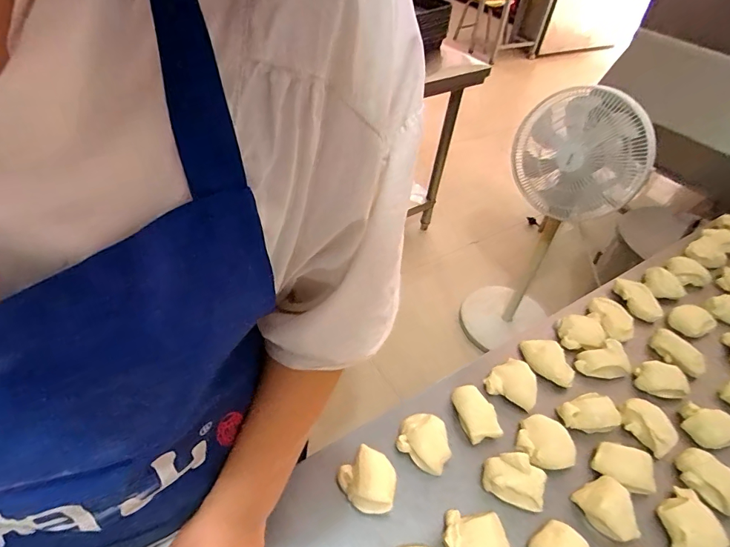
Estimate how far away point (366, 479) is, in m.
0.450
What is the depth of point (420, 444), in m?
0.497
